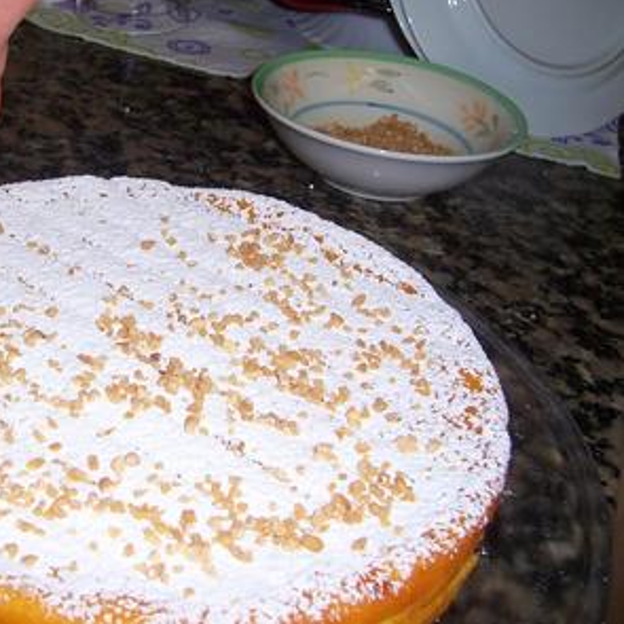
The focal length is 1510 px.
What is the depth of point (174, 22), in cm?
92.0
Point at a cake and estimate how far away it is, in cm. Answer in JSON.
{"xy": [134, 413], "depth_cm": 51.0}
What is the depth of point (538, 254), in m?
0.71
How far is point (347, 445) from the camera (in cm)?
51.1
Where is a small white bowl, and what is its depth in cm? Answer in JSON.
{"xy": [379, 98], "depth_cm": 78.2}
